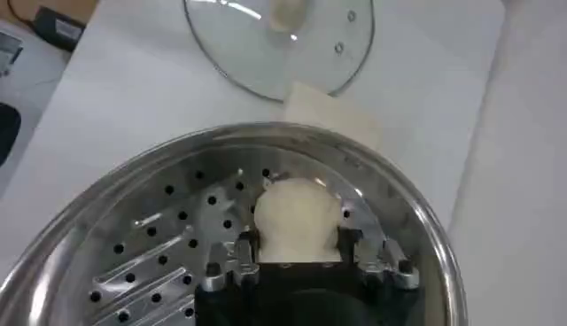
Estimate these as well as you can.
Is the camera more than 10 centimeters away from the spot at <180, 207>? Yes.
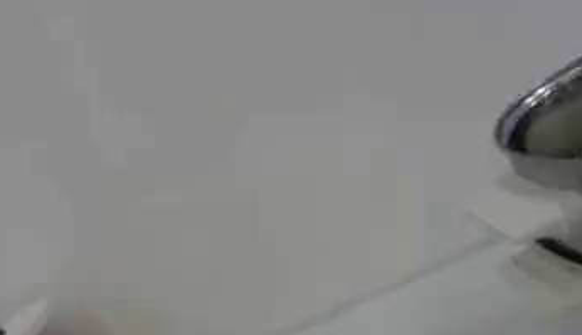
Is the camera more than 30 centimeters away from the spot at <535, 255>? Yes.
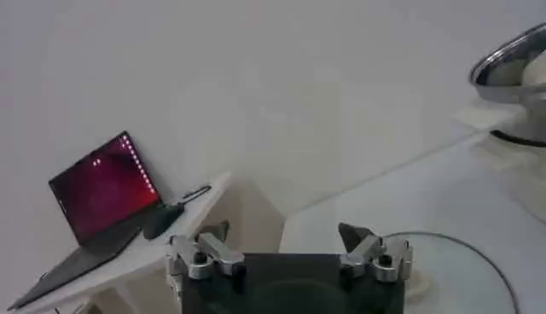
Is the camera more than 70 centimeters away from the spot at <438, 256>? No.
